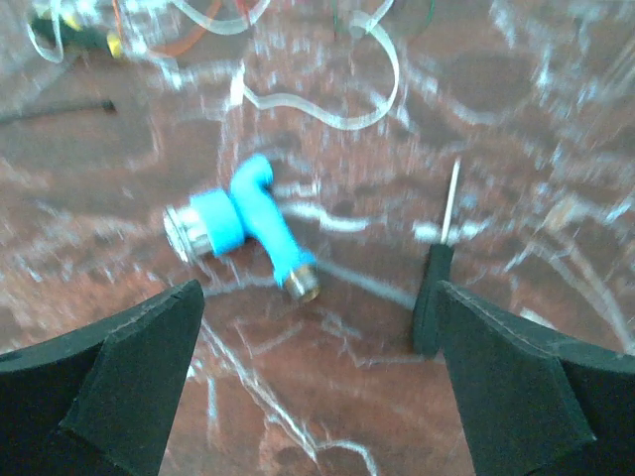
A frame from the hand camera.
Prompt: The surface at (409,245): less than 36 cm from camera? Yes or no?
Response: yes

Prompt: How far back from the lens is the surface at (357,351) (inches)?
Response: I'd estimate 9.2 in.

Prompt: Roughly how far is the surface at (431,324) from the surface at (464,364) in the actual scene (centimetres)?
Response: Around 11.0 cm.

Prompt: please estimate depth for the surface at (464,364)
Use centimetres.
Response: Estimated at 11.9 cm.

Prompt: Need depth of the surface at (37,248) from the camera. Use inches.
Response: About 10.6 in from the camera.

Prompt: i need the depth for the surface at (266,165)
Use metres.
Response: It's 0.274 m away.

